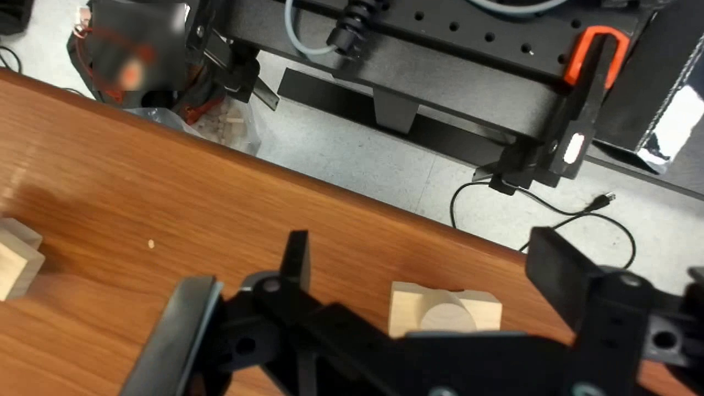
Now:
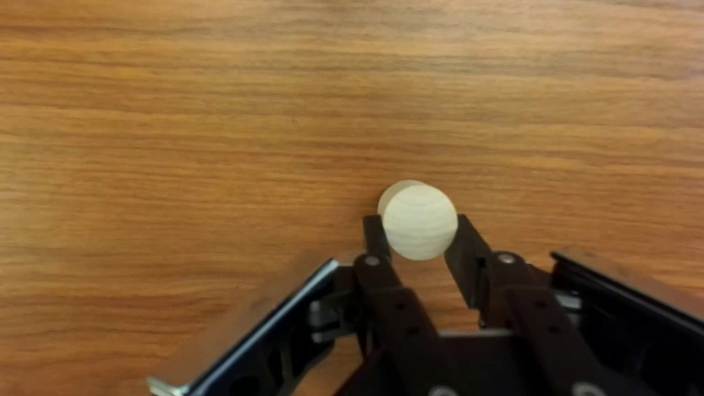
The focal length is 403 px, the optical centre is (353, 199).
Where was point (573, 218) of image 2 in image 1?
out of view
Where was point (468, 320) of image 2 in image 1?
on the gripper
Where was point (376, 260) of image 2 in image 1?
on the gripper
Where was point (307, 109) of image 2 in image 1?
out of view
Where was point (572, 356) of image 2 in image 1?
on the gripper
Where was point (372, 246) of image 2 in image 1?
moved
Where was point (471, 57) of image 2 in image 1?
out of view
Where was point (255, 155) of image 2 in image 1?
out of view
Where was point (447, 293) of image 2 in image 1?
on the gripper
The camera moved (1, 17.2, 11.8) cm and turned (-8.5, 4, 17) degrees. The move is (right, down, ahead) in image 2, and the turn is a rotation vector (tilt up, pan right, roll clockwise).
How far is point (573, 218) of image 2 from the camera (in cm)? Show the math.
Same point in image 1: out of view, so can't triangulate
Depth: about 20.0 cm
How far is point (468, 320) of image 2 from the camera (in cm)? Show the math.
Same point in image 1: it moves with the camera, so can't triangulate
Depth: about 10.8 cm
